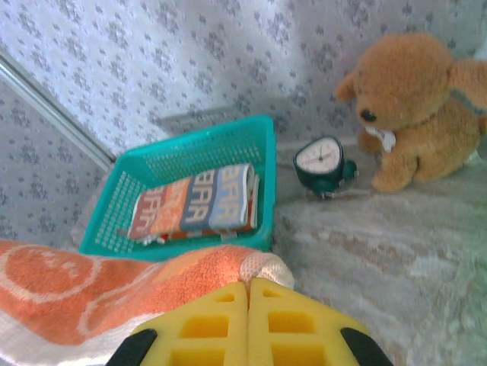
Query: Out of the towel at pixel (46, 290) and the small dark green alarm clock, which is closer in?
Result: towel
Query: Does the small dark green alarm clock measure less than 10 centimeters from side to side?
Result: Yes.
Query: Could you estimate how far the teal basket is from the camera (cm)? Round it.
Result: 58
Query: The brown plush dog is how far from the camera (cm)? Round it.
Result: 34
